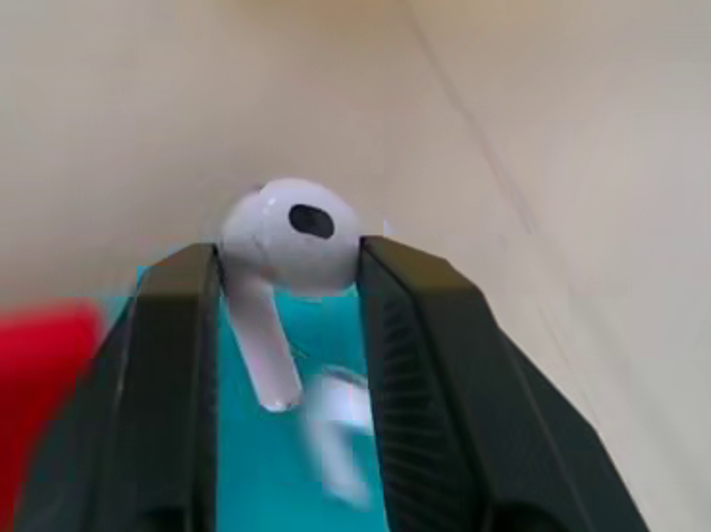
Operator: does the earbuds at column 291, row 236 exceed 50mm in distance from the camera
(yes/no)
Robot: Yes
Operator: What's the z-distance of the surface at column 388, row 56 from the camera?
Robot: Roughly 28.8cm.
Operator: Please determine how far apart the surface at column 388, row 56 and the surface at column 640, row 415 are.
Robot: 14.9cm
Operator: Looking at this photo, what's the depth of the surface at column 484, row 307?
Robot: The surface at column 484, row 307 sits about 7.6cm away.
